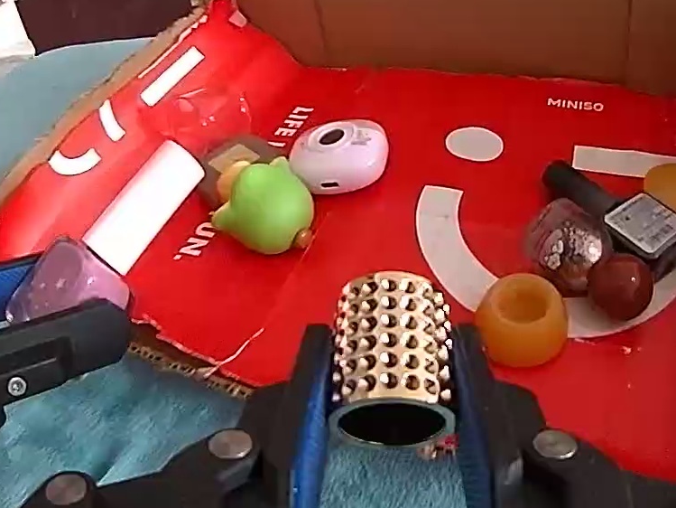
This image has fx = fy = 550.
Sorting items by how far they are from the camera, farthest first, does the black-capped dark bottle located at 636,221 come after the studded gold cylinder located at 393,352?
no
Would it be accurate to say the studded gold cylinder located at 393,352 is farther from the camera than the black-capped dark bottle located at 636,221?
no
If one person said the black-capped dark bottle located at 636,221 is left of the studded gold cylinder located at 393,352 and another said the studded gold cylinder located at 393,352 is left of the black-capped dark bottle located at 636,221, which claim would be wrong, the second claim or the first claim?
the first claim
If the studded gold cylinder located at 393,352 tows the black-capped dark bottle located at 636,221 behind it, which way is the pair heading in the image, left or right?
left
